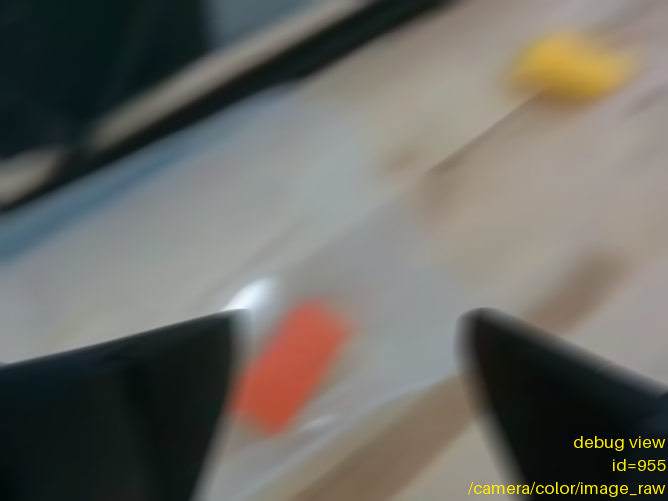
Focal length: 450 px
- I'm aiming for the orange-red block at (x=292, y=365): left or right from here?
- For the orange-red block at (x=292, y=365), it's left.
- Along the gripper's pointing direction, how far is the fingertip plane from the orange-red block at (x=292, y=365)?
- 9.3 cm from the fingertips.
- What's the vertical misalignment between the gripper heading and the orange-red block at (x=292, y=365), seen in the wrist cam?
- Move 7.1 cm down.
